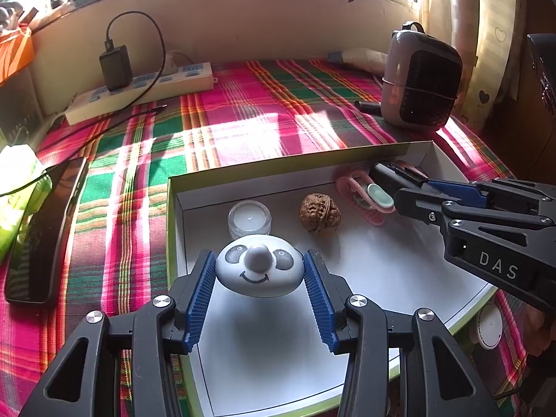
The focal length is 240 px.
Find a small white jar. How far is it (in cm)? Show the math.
Location: (248, 221)
Opposite edges: (228, 221), (270, 214)
Apparent size = √((270 − 228)² + (221 − 214)²) = 43 px
Real size ≈ 2.7 cm
Distance = focal length × real size / apparent size = 240 × 2.7 / 43 = 15.1 cm
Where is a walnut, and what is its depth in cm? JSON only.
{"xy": [319, 211], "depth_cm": 14.3}
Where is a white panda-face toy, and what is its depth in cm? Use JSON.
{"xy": [256, 272], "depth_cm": 10.5}
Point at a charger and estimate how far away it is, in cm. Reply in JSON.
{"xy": [141, 96], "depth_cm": 29.0}
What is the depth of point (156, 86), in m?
0.294
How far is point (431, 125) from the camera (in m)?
0.247
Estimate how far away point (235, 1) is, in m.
0.330
